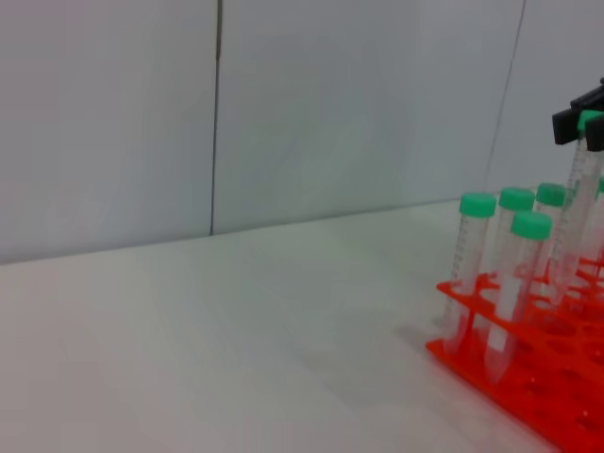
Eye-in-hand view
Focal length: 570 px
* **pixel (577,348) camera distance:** 319 mm.
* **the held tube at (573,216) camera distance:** 341 mm.
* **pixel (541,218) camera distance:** 321 mm.
